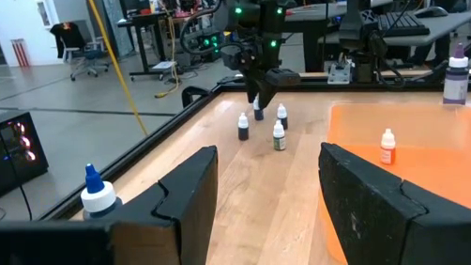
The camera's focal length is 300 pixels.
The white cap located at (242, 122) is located 0.433 meters from the end effector's fingertips.
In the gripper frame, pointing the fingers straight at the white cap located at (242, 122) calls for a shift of 0.004 meters to the left and 0.169 meters down.
